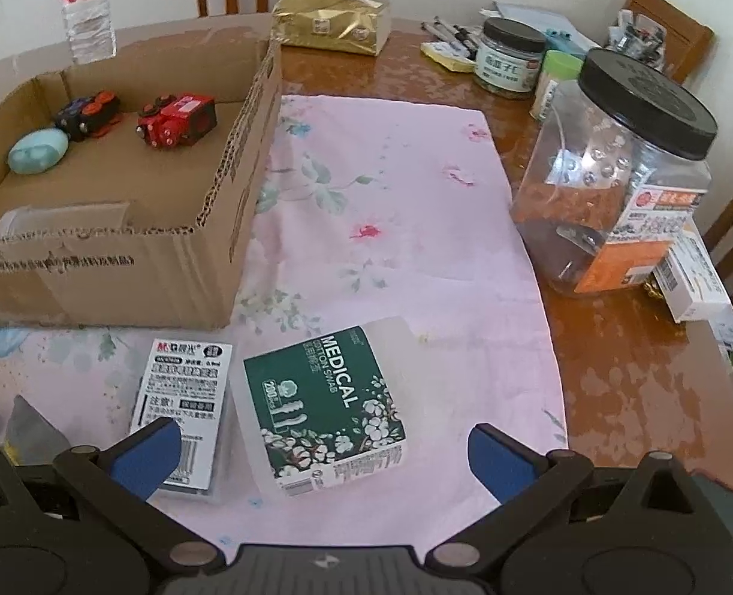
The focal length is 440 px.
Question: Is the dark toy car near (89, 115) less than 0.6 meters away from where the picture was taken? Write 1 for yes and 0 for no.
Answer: 1

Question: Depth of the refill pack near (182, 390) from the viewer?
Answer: 0.202 meters.

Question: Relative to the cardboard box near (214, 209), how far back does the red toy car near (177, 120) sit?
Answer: 0.112 meters.

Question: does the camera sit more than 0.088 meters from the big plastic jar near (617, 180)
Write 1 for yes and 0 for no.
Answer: 1

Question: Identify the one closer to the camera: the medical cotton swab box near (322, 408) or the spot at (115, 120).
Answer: The medical cotton swab box near (322, 408).

